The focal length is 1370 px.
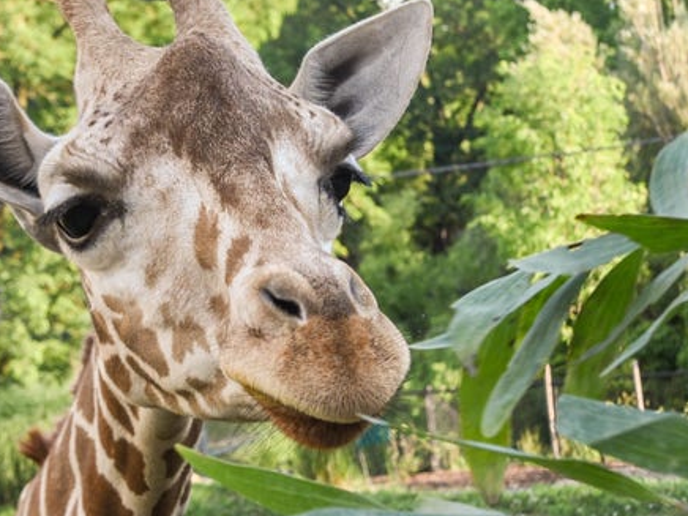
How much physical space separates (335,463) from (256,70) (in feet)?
28.4

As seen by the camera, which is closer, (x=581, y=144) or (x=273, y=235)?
(x=273, y=235)

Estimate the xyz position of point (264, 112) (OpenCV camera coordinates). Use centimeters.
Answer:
(-12, -21, 202)

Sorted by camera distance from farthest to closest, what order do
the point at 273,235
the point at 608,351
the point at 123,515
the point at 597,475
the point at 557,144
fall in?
the point at 557,144
the point at 123,515
the point at 273,235
the point at 608,351
the point at 597,475

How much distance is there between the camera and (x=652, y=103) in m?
19.1

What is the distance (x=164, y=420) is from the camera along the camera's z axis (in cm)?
208

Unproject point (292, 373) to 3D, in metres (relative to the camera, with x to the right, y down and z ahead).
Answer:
(-0.06, 0.14, 1.61)

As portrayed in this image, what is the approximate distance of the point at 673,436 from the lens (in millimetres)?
895

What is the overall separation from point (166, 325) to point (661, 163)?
88 cm

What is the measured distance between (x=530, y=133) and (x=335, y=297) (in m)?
14.9

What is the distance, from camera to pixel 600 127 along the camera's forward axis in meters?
16.8

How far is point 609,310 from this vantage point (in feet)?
3.90

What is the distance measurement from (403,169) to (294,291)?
2367 centimetres

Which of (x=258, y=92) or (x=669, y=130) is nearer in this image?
(x=258, y=92)

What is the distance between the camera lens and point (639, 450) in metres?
0.90

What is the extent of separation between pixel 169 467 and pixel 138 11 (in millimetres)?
14606

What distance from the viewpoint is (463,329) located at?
115cm

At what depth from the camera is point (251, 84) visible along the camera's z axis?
2051mm

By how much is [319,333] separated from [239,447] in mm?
637

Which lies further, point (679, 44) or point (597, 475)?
point (679, 44)

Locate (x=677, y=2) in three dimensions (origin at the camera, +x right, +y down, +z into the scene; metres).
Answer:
(4.85, -3.71, 20.61)

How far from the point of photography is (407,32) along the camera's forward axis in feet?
7.93

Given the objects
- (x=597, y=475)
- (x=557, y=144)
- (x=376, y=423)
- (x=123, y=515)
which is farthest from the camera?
(x=557, y=144)
